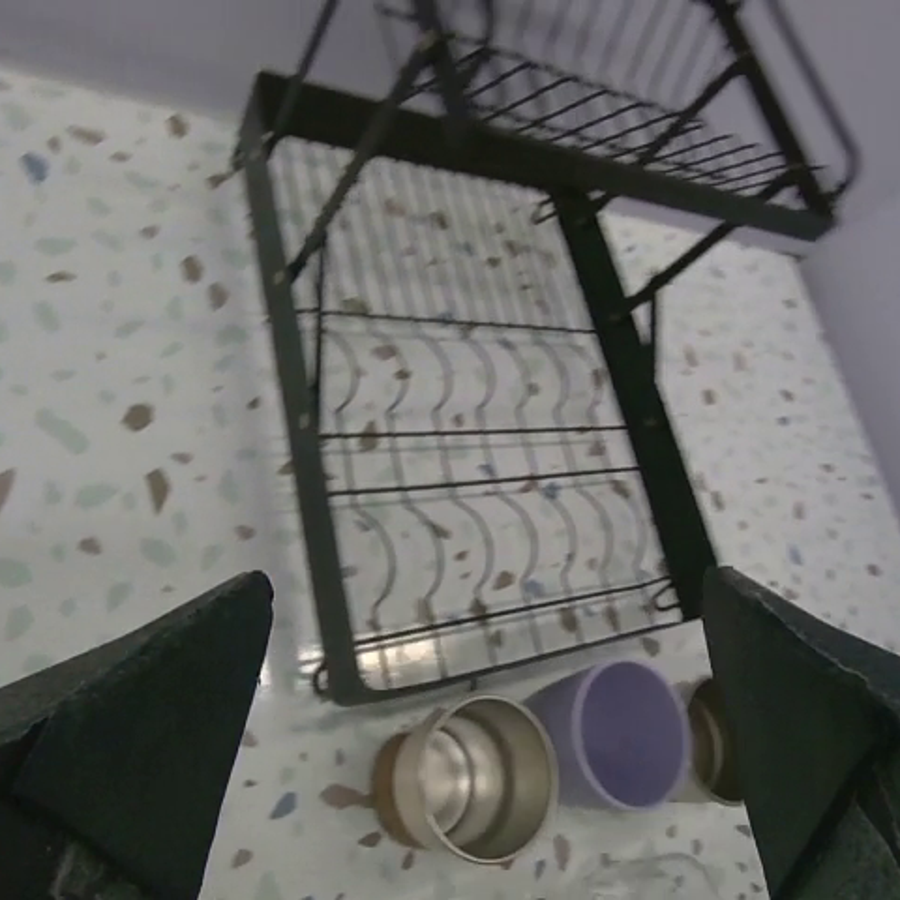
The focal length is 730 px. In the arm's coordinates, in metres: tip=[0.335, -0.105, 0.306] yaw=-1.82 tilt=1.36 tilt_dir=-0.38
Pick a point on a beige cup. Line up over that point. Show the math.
Beige cup: at (464, 782)
Where the gripper would land: (208, 734)
Gap right in the image ≈ 0.136 m
Gap up in the image ≈ -0.020 m
Image right, in the arm's axes = (cos(yaw), sin(yaw)) = (cos(-1.82), sin(-1.82)) = (-0.247, -0.969)
Image up, in the arm's axes = (-sin(yaw), cos(yaw)) = (0.969, -0.247)
Move = gap right × image right + gap up × image up = 0.136 × (-0.247, -0.969) + (-0.020) × (0.969, -0.247) = (-0.053, -0.127) m
Target = tip + move = (0.335, -0.105) + (-0.053, -0.127) = (0.282, -0.232) m
Length of the move = √((-0.053)² + (-0.127)²) = 0.138 m
Lined up already (within 0.02 m)? 0.138 ≥ 0.02, so no
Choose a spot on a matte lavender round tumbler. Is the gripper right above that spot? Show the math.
Matte lavender round tumbler: at (614, 717)
Where the gripper would land: (208, 734)
Gap right in the image ≈ 0.216 m
Gap up in the image ≈ 0.017 m
Image right, in the arm's axes = (cos(yaw), sin(yaw)) = (cos(-1.82), sin(-1.82)) = (-0.247, -0.969)
Image up, in the arm's axes = (-sin(yaw), cos(yaw)) = (0.969, -0.247)
Move = gap right × image right + gap up × image up = 0.216 × (-0.247, -0.969) + 0.017 × (0.969, -0.247) = (-0.037, -0.214) m
Target = tip + move = (0.335, -0.105) + (-0.037, -0.214) = (0.298, -0.319) m
Length of the move = √((-0.037)² + (-0.214)²) = 0.217 m
Lined up (within 0.02 m)? 0.217 ≥ 0.02, so no
